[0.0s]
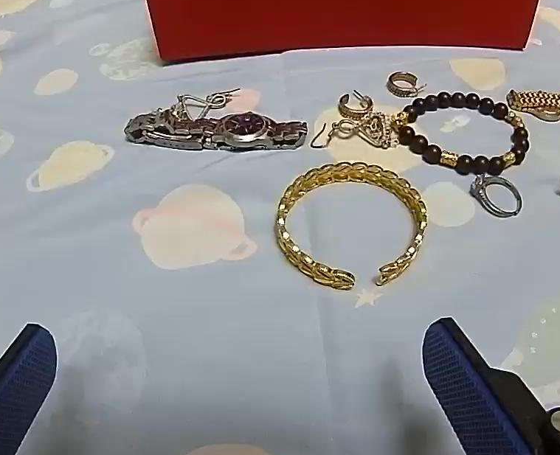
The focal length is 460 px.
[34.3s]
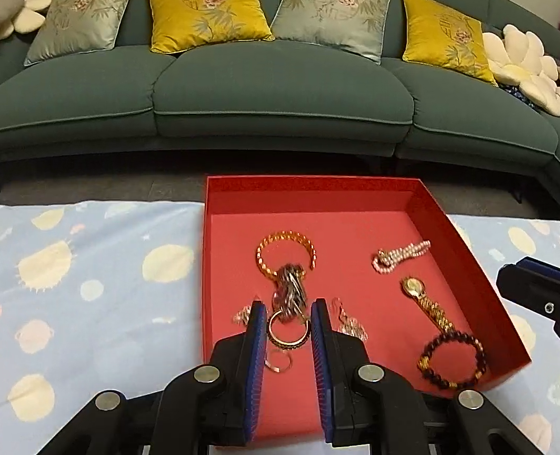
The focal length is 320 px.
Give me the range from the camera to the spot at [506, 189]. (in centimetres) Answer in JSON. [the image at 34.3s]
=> {"value_cm": 121.2}
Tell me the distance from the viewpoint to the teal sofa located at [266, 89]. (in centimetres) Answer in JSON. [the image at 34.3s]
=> {"value_cm": 76.5}
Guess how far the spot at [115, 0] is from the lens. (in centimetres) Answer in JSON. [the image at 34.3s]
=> {"value_cm": 86.9}
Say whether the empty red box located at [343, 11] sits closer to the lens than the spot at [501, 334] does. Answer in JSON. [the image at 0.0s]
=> {"value": false}
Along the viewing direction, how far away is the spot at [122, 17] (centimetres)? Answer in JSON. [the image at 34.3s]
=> {"value_cm": 95.1}
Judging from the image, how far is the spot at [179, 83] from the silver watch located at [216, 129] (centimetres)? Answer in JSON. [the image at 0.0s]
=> {"value_cm": 5.4}
